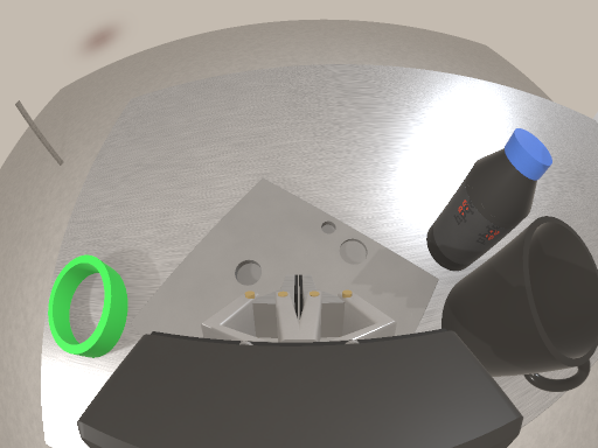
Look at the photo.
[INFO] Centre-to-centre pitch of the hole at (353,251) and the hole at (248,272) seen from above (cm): 8.0 cm
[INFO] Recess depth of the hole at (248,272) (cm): 0.7 cm
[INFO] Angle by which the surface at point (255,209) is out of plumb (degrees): 90 deg
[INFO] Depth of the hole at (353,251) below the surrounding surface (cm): 0.3 cm
